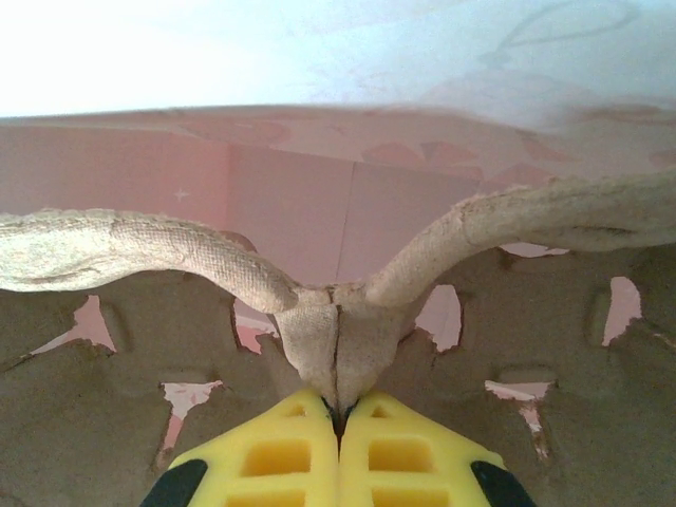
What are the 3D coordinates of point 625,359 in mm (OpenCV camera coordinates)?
(77, 27, 110)

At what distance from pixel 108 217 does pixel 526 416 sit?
4.40 inches

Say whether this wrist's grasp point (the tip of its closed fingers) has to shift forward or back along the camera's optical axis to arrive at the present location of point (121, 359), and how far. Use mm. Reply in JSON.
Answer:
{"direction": "forward", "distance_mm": 29}

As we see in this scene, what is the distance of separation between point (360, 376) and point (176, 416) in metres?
0.07

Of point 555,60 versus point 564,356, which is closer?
point 564,356

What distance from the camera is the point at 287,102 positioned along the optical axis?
216 millimetres

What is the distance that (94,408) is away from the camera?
4.94 inches

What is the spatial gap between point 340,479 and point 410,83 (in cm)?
18.6

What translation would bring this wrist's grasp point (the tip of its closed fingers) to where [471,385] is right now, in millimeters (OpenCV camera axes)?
(35, -2, 16)

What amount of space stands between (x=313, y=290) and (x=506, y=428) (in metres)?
0.07

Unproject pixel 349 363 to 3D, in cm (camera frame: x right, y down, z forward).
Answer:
(0.2, 2.2, 8.5)

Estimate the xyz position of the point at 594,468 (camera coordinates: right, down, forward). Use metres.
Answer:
(0.067, 0.055, 0.107)

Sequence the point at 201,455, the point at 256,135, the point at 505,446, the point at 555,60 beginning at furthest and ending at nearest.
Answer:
the point at 256,135 → the point at 555,60 → the point at 505,446 → the point at 201,455

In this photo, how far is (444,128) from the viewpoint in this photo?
0.665 ft

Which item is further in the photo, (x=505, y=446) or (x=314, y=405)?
(x=505, y=446)

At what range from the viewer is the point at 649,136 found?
185 mm

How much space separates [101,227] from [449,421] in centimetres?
9.1

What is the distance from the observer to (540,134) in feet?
0.64

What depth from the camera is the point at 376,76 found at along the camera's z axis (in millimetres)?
203

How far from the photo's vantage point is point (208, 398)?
124mm

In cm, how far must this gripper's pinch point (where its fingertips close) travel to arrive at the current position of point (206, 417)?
4.9

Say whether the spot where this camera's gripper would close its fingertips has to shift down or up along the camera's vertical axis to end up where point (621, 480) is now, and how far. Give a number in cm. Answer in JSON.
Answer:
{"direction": "down", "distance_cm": 2.1}

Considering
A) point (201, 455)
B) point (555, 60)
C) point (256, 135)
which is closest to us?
point (201, 455)

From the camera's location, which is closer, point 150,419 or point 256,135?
point 150,419

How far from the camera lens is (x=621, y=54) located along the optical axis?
7.04 inches

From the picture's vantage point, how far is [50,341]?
0.393ft

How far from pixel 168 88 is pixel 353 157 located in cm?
11.0
